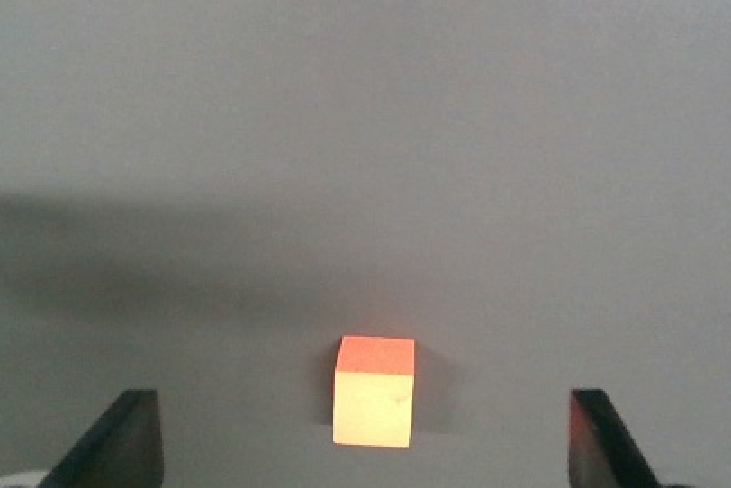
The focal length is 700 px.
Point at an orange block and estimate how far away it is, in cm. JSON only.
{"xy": [375, 364], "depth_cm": 54.4}
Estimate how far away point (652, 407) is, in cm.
59.2
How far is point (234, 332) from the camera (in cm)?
58.7
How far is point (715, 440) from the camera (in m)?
0.60
